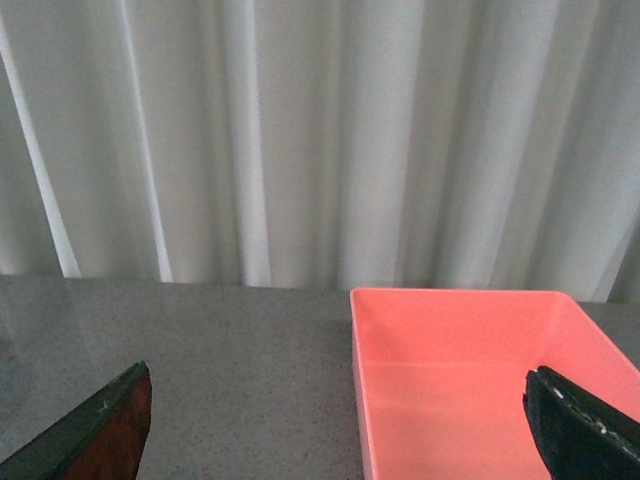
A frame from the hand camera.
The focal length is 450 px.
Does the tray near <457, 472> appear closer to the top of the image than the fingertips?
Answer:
No.
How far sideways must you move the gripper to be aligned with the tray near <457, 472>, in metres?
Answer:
Right 0.143 metres.
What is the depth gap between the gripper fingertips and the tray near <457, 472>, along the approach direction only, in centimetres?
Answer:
About 19.6 centimetres.
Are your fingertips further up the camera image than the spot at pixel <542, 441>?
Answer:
Yes.
